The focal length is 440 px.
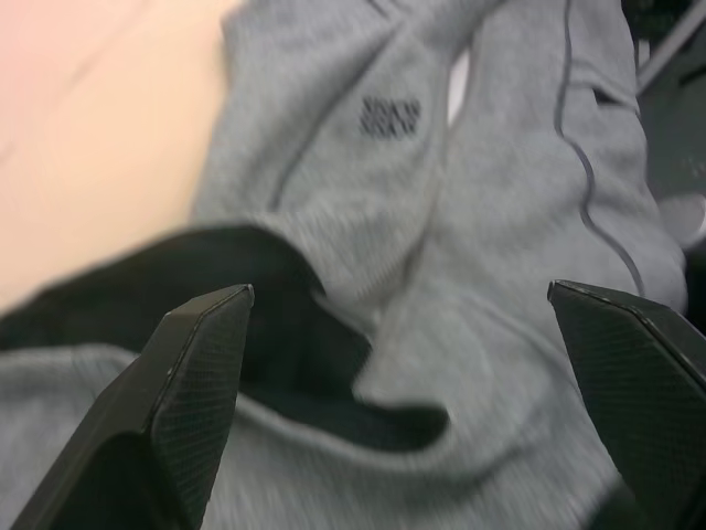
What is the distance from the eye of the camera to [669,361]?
6.6cm

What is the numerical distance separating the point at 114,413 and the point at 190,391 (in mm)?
11

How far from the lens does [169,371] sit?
6.4 centimetres

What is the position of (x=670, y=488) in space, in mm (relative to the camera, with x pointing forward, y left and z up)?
(65, -48, -34)

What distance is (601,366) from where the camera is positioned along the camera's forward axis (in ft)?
0.272

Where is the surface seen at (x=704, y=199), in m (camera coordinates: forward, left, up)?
(0.414, -0.340, 0.066)

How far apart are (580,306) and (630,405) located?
2.3 cm

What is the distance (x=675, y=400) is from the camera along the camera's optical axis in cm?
6.4

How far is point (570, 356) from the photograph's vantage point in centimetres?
9.6

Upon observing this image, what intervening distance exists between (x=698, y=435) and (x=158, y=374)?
0.077 meters

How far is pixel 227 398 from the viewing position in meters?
0.084

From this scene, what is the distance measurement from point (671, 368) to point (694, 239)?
0.410m

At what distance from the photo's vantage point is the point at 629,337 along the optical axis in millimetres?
75

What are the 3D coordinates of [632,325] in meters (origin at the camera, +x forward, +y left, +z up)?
(0.074, -0.048, -0.010)

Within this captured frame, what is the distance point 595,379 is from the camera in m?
0.085

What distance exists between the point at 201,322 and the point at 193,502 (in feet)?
0.093

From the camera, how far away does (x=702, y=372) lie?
6.1 centimetres
